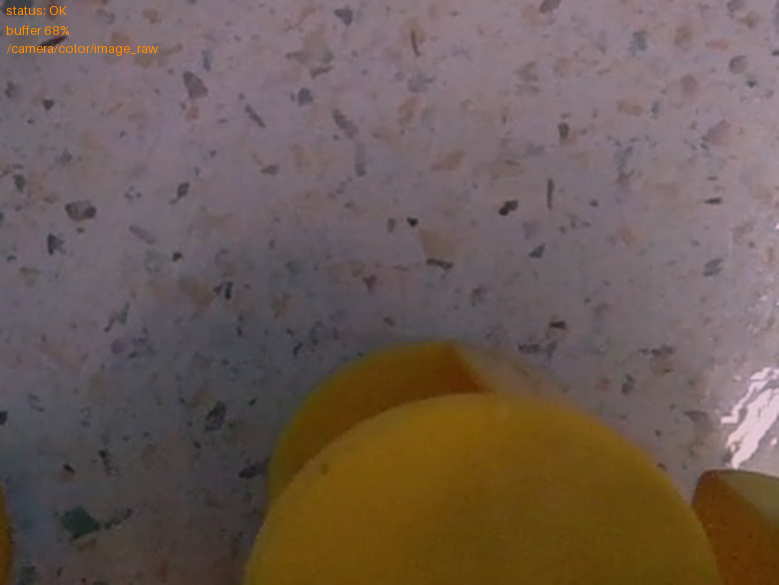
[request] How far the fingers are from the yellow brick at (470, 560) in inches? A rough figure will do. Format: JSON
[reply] {"value_in": 1}
